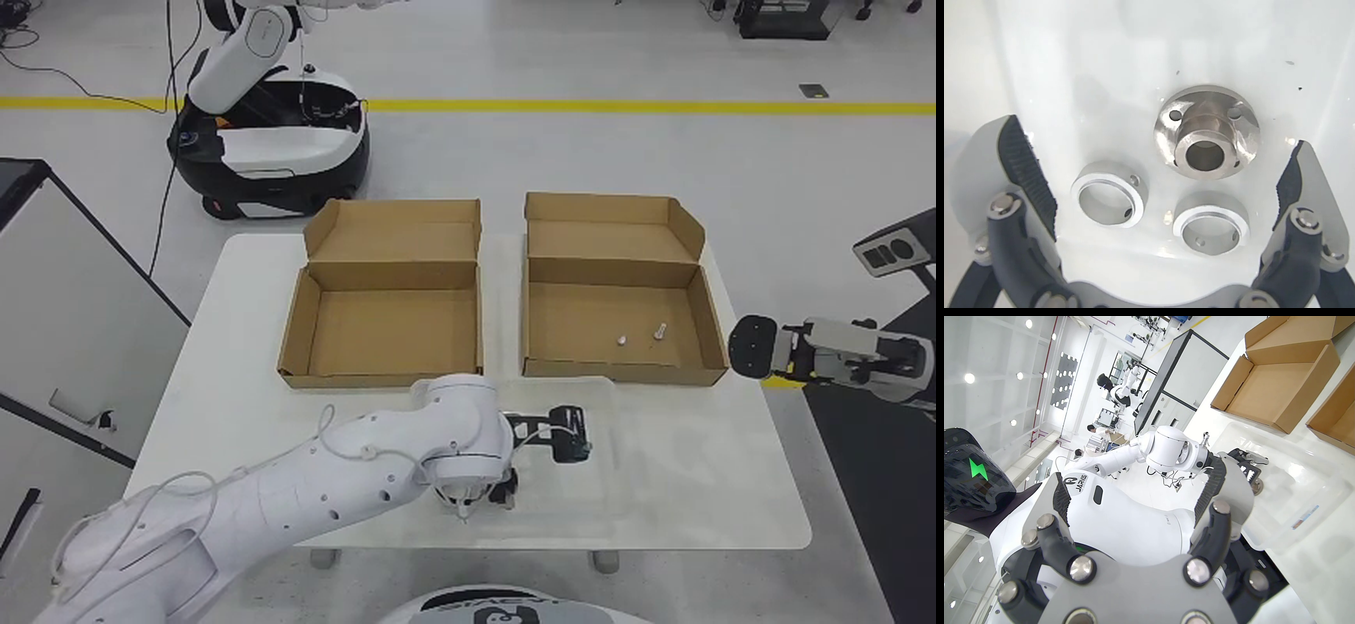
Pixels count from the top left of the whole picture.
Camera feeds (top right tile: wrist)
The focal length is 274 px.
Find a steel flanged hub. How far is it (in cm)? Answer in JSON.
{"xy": [1206, 144], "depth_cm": 13.3}
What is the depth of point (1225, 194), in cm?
17.1
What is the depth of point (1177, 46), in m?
0.134
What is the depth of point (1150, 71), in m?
0.143
